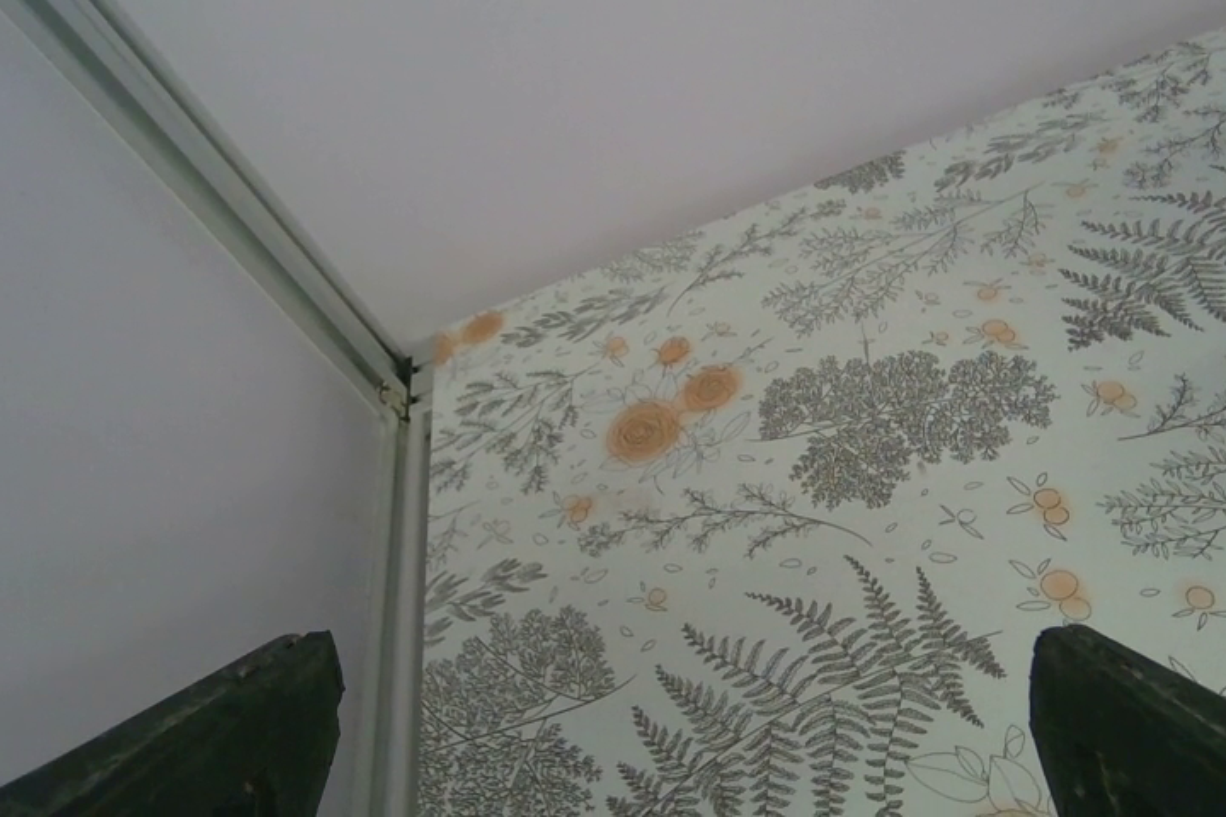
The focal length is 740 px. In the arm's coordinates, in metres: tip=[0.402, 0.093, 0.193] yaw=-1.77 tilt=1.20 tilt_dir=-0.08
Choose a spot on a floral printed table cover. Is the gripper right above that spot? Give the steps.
Floral printed table cover: pixel (962, 407)
Going straight down, the gripper lands: below the picture
Gap right in the picture ≈ 0.076 m
Gap up in the picture ≈ 0.184 m
Picture right, in the arm's axes = (cos(yaw), sin(yaw)) = (cos(-1.77), sin(-1.77)) = (-0.198, -0.980)
Picture up, in the arm's axes = (-sin(yaw), cos(yaw)) = (0.980, -0.198)
Move = gap right * picture right + gap up * picture up = 0.076 * (-0.198, -0.980) + 0.184 * (0.980, -0.198) = (0.165, -0.111) m
Goal = tip + move = (0.402, 0.093) + (0.165, -0.111) = (0.567, -0.018) m
Distance to move = sqrt(0.165^2 + (-0.111)^2) = 0.199 m
Lined up (within 0.02 m)? 0.199 >= 0.02, so no
